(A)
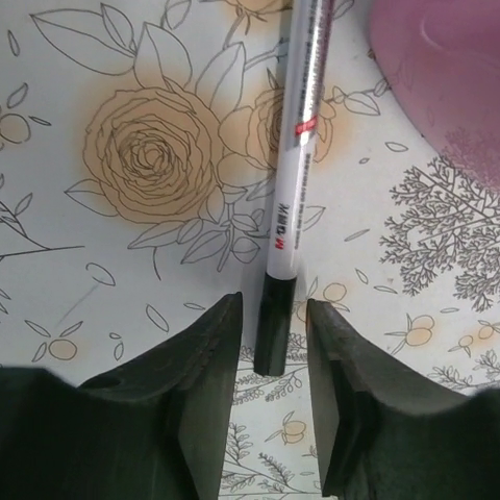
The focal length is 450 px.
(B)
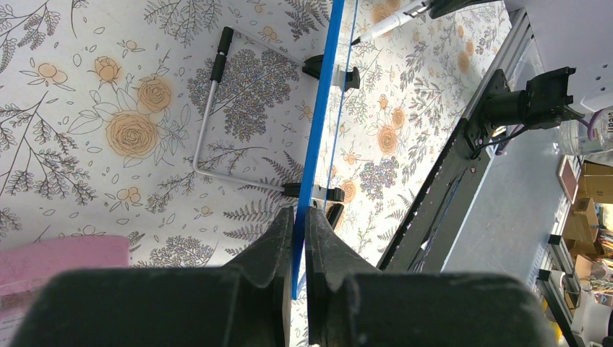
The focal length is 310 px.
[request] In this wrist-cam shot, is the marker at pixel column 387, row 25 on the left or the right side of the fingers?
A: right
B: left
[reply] A
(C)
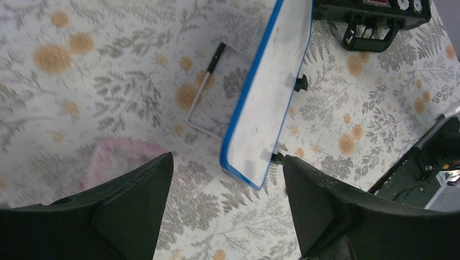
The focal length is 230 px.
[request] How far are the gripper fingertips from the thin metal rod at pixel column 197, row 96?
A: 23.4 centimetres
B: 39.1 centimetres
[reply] A
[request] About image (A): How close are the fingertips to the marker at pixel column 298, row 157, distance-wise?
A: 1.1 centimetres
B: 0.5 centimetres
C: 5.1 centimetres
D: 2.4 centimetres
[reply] C
